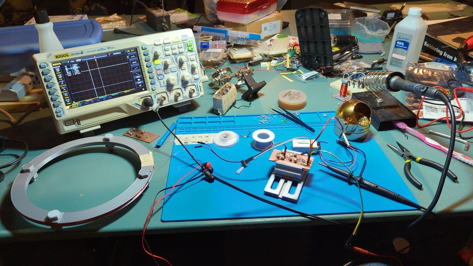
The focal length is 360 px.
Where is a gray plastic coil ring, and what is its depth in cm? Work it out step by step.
Position in the image: (91, 212)
Edge pixels: (13, 203), (152, 162)
Size in the image = √((152 - 13)² + (203 - 162)²) = 145 px
Physical size ≈ 24.9 cm
Distance from the camera = focal length × physical size / size in the image = 360 × 24.9 / 145 = 61.8 cm
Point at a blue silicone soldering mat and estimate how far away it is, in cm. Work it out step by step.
Position in the image: (261, 168)
Edge pixels: (169, 171), (401, 177)
Size in the image = √((401 - 169)² + (177 - 171)²) = 232 px
Physical size ≈ 42.6 cm
Distance from the camera = focal length × physical size / size in the image = 360 × 42.6 / 232 = 66.1 cm
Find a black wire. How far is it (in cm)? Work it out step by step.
Position in the image: (247, 193)
Edge pixels: (156, 113), (350, 227)
Size in the image = √((350 - 156)² + (227 - 113)²) = 225 px
Physical size ≈ 38.6 cm
Distance from the camera = focal length × physical size / size in the image = 360 × 38.6 / 225 = 61.8 cm
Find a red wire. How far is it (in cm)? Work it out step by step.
Position in the image: (150, 211)
Edge pixels: (145, 251), (199, 165)
Size in the image = √((199 - 145)² + (251 - 165)²) = 102 px
Physical size ≈ 16.8 cm
Distance from the camera = focal length × physical size / size in the image = 360 × 16.8 / 102 = 59.3 cm
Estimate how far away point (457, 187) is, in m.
0.64
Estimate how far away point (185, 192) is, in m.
0.64
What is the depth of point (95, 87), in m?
0.74
